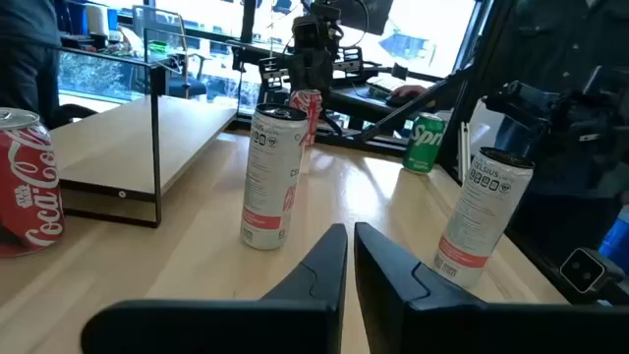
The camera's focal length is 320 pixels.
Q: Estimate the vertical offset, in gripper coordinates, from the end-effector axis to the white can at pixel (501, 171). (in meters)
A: 0.043 metres down
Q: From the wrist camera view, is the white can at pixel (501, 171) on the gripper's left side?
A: no
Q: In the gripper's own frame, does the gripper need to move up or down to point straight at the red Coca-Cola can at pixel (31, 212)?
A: down
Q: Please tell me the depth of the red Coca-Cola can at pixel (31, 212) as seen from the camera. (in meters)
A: 0.278 metres
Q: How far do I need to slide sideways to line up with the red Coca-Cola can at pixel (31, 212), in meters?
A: 0.263 metres to the left
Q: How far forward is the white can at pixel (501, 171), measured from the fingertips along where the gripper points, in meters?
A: 0.200 metres
